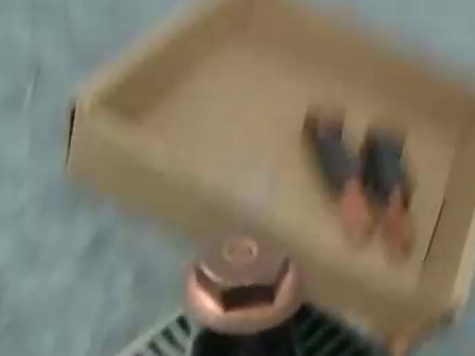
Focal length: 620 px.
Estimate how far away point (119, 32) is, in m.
0.28
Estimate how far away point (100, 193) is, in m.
0.22
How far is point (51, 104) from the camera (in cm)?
24.1
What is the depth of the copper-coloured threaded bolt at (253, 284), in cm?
11.5
